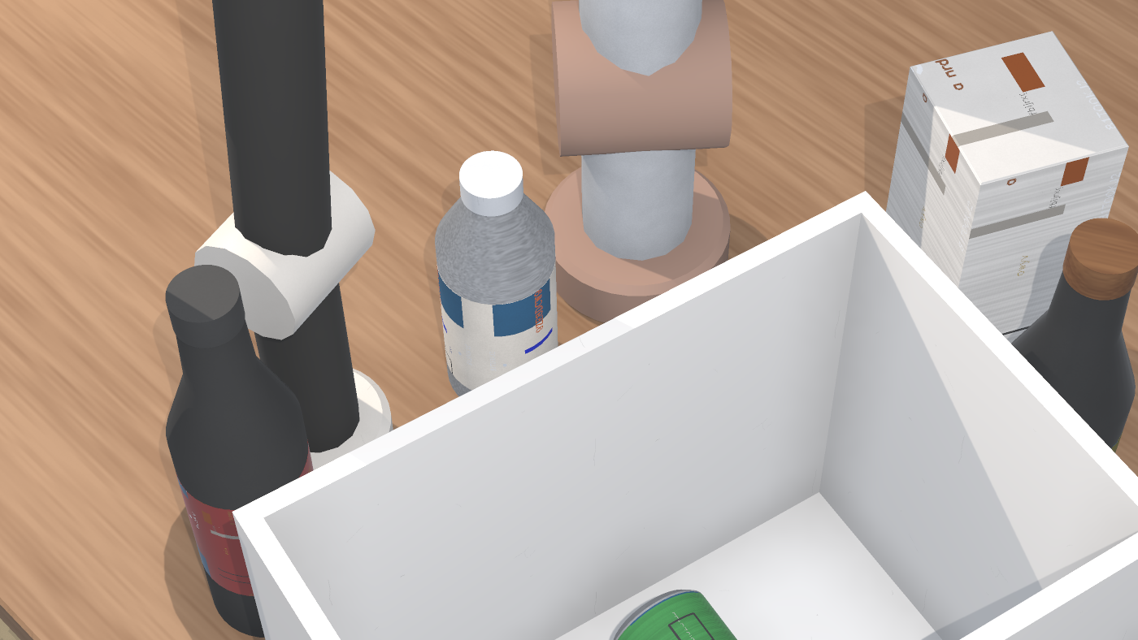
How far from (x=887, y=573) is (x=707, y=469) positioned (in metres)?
0.121

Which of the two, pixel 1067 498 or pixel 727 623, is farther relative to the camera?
pixel 727 623

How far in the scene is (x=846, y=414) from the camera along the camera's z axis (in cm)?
98.7

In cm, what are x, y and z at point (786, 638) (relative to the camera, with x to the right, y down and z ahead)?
(10.4, 15.3, 100.6)

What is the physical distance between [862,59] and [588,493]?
0.429 meters

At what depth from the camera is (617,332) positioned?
84.7 centimetres

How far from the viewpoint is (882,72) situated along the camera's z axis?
1.238 meters

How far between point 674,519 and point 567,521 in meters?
0.076

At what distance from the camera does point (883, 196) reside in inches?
46.43

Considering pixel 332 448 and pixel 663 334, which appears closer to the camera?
pixel 663 334

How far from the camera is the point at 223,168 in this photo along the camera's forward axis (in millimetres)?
1199

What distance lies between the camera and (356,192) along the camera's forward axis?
1.186m

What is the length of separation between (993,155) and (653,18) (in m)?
0.172

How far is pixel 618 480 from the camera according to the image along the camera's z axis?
93.0 cm

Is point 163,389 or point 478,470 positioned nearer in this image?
point 478,470

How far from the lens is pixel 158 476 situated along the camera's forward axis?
1071 mm

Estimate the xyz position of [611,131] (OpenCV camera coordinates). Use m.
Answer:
(0.021, -0.091, 1.015)
